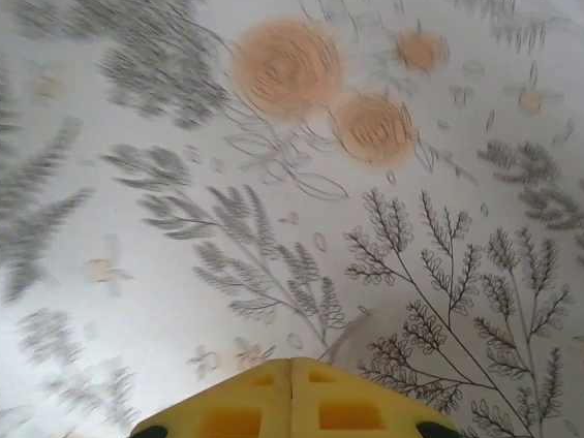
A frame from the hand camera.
- Identify whichever of pixel (466, 33) and pixel (319, 426) lies farther from the camera.
1) pixel (466, 33)
2) pixel (319, 426)
- 1)
- Camera distance of pixel (341, 256)?
1) 23 cm
2) 15 cm
- 2)
- Find the depth of pixel (520, 155).
1) 16 cm
2) 9 cm
- 1)
